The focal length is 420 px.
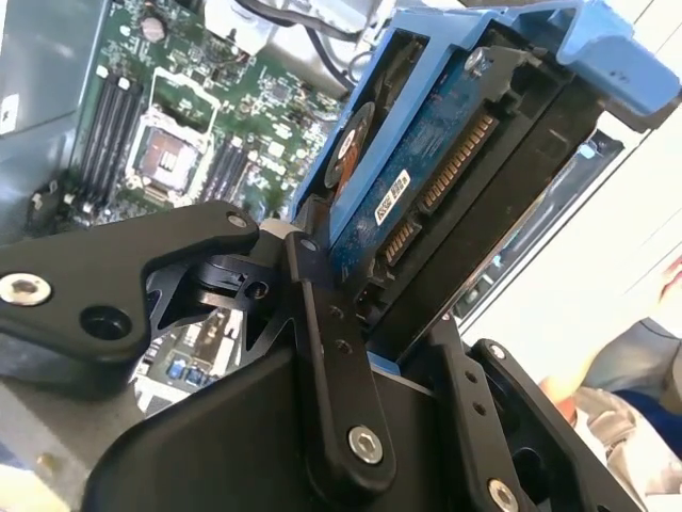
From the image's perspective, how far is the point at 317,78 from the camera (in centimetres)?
41.9

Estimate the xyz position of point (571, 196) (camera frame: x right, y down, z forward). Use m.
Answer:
(0.179, -0.044, 0.323)

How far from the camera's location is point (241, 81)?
415 millimetres

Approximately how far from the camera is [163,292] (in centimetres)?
9.4

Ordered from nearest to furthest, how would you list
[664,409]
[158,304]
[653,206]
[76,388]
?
[76,388] < [158,304] < [653,206] < [664,409]

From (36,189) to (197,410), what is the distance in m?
0.47

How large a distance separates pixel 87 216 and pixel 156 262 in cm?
48.3

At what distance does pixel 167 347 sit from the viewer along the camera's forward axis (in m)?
0.45

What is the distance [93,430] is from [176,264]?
3.9 centimetres

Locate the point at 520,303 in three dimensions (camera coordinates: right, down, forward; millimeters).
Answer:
(248, 68, 576)

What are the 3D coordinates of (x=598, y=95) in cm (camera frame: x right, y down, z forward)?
(4.9, -3.0, 7.9)

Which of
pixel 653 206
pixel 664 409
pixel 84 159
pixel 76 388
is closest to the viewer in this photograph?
pixel 76 388

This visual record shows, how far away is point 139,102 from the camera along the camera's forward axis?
0.42 m

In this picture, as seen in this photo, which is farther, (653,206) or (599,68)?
(653,206)

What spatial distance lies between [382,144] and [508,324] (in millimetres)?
537

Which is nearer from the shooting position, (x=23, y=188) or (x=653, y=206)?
(x=23, y=188)

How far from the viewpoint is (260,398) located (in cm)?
7.3

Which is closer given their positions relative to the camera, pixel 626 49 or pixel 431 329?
pixel 626 49

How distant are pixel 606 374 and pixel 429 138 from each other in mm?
1238

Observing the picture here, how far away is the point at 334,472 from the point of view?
0.198ft

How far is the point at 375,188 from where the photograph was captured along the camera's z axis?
0.399ft

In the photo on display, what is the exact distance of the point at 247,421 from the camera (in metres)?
0.07
